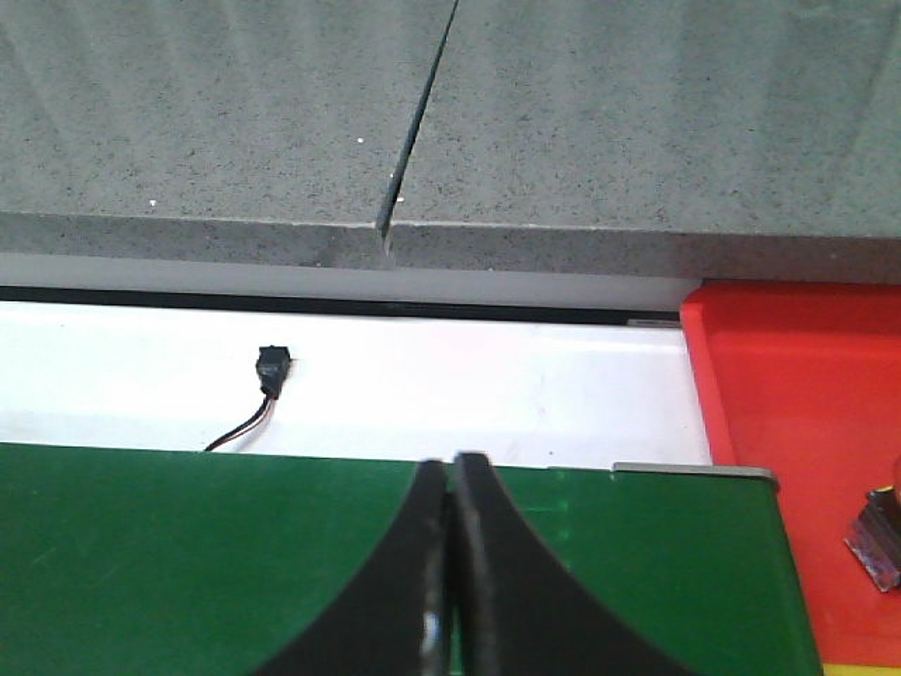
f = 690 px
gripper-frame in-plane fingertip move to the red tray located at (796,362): 23.6 cm right; 12.5 cm down.
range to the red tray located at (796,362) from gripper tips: 43.7 cm.
